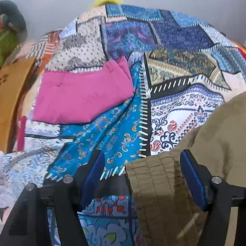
Question: Please tell me the depth of the spot at pixel (173, 189) as seen from the camera. Report lengths in cm. Round it.
Answer: roughly 12 centimeters

Question: how much farther is the folded pink garment at (82, 96) compared to the patterned patchwork bedspread at (118, 129)
Report lengths in cm. Round it.
Answer: roughly 8 centimeters

Question: how far is it the spot at pixel (137, 94) to the spot at pixel (181, 8)
Report lengths in cm. Round it.
Answer: roughly 149 centimeters

Question: camera to the spot at pixel (137, 94) distance pls
Report lengths in cm. Round it.
Answer: roughly 28 centimeters

